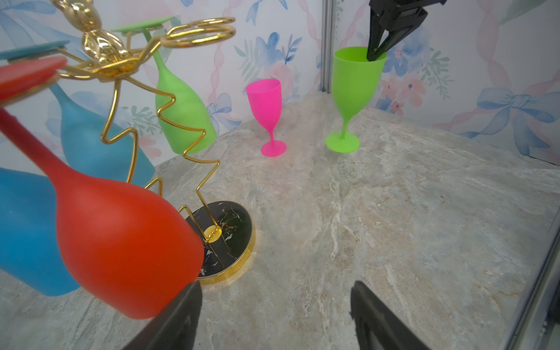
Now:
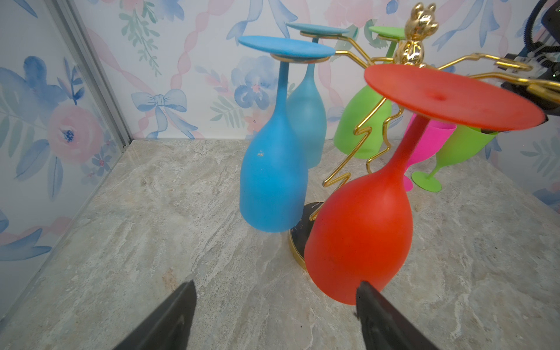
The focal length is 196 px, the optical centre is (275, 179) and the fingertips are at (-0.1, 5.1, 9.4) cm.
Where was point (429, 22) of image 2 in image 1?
[80, 9]
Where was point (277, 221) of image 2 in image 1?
[62, 277]
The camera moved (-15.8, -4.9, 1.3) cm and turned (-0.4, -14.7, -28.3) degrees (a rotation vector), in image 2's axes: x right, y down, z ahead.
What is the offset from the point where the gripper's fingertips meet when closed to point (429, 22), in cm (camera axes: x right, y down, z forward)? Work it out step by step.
In image 1: (80, 9)
Lens distortion: small
Without the rotation = (80, 9) rotated by (0.4, 14.7, 28.3) degrees = (242, -22)
Parallax in x = 242 − 429 = -187 px
Pixels from centre = 242 − 275 = -33 px
Depth = (focal length × move right − pixels from centre × move ahead) ÷ parallax = (196 × (-15.8) − (-33) × 1.3) ÷ (-187) = (-3096.8 − (-42.9)) ÷ (-187) = -3053.9 ÷ (-187) = 16.3 cm
Right of the camera ≈ 12.8 cm
Down from the camera ≈ -12.2 cm
From the fingertips = (right, down, depth) − fingertips = (12.8, -12.2, 16.3) − (-0.1, 5.1, 9.4) = (12.9, -17.3, 6.9) cm
Would closing now pinch that exact spot? no
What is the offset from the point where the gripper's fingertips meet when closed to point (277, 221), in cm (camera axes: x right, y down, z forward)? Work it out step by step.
In image 1: (62, 277)
Lens distortion: small
Without the rotation = (62, 277) rotated by (0.4, 14.7, 28.3) degrees = (134, 177)
Parallax in x = 134 − 277 = -143 px
Pixels from centre = 134 − 275 = -141 px
Depth = (focal length × move right − pixels from centre × move ahead) ÷ parallax = (196 × (-15.8) − (-141) × 1.3) ÷ (-143) = (-3096.8 − (-183.3)) ÷ (-143) = -2913.5 ÷ (-143) = 20.4 cm
Right of the camera ≈ 0.2 cm
Down from the camera ≈ 4.0 cm
From the fingertips = (right, down, depth) − fingertips = (0.2, 4.0, 20.4) − (-0.1, 5.1, 9.4) = (0.3, -1.1, 11.0) cm
Would closing now pinch that exact spot? no
